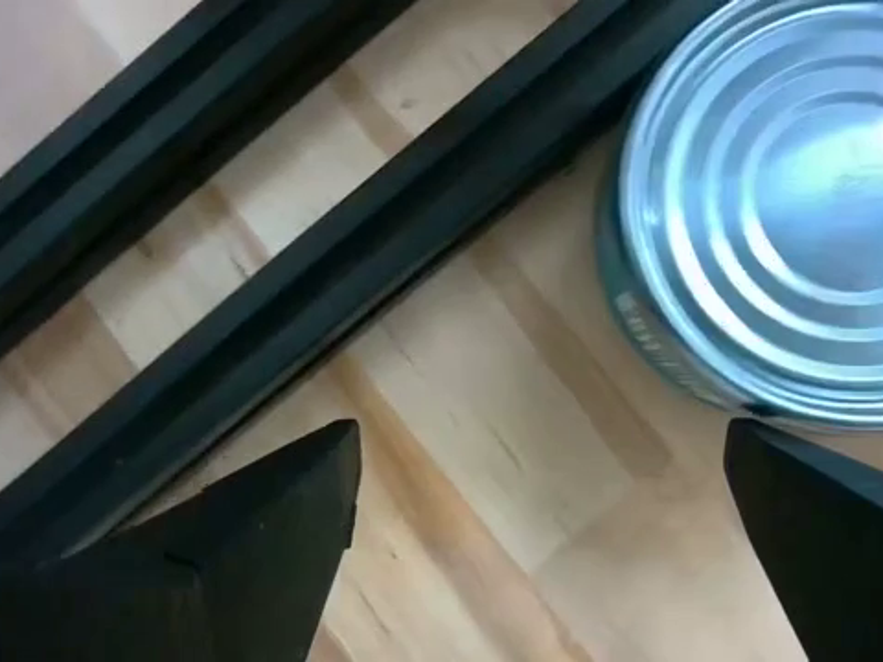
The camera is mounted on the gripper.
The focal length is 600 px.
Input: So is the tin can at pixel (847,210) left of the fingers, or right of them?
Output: Right
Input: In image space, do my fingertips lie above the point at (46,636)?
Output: Yes
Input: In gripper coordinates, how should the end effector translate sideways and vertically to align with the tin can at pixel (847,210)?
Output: Right: 50 mm, then up: 41 mm
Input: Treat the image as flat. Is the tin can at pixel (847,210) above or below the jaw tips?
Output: Above
